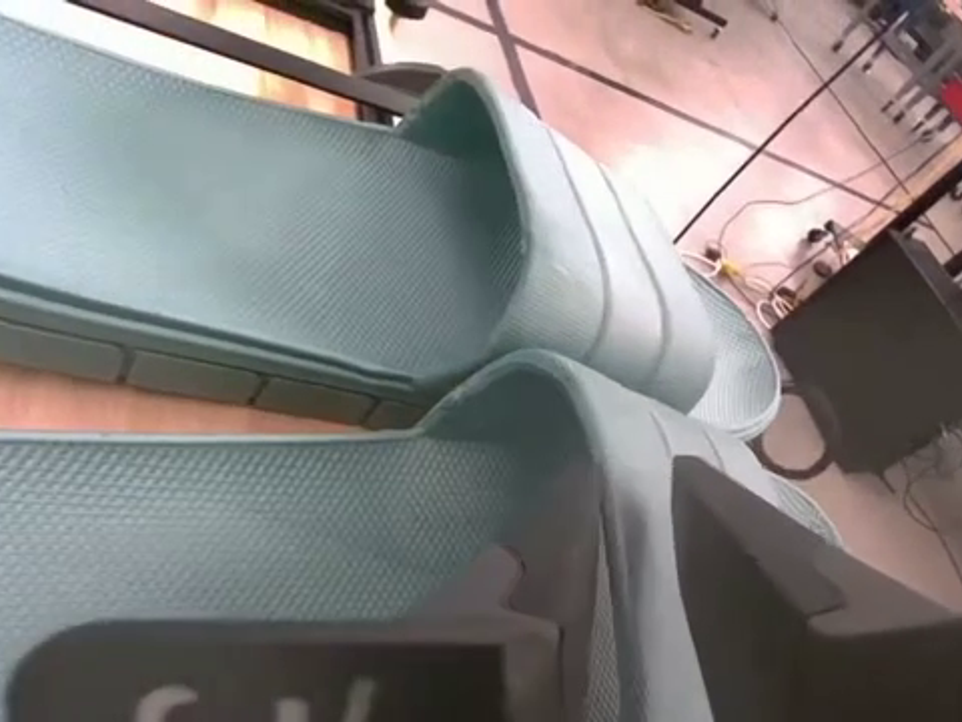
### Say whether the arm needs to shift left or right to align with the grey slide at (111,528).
Left

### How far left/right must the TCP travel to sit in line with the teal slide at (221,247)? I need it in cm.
9.2 cm to the left

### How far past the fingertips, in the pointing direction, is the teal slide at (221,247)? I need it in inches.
2.0 in

